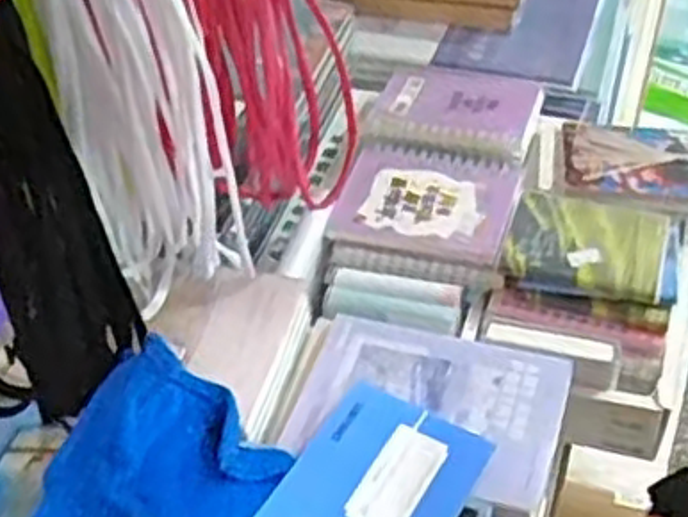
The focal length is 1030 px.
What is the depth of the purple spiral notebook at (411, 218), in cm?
69.1
